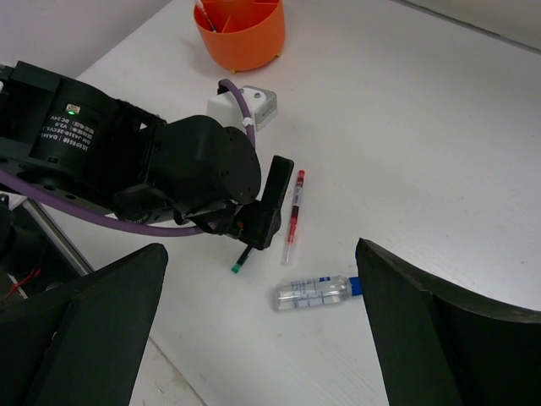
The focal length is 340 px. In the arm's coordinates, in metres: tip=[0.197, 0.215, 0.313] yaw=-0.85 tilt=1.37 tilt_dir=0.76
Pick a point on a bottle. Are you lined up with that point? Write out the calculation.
Bottle: pixel (319, 291)
Where the gripper would land if lowered straight down: (307, 333)
Offset right in the picture: about 0.018 m
Offset up in the picture: about 0.043 m
Picture right, in the arm's axes = (cos(yaw), sin(yaw)) = (cos(-0.85), sin(-0.85)) = (0.660, -0.751)
Picture up, in the arm's axes = (-sin(yaw), cos(yaw)) = (0.751, 0.660)
Move = offset right * picture right + offset up * picture up = 0.018 * (0.660, -0.751) + 0.043 * (0.751, 0.660) = (0.044, 0.015) m
New position = tip + move = (0.197, 0.215) + (0.044, 0.015) = (0.241, 0.230) m
Length of the move = sqrt(0.044^2 + 0.015^2) = 0.046 m
Lined up (within 0.02 m)? 0.046 >= 0.02, so no
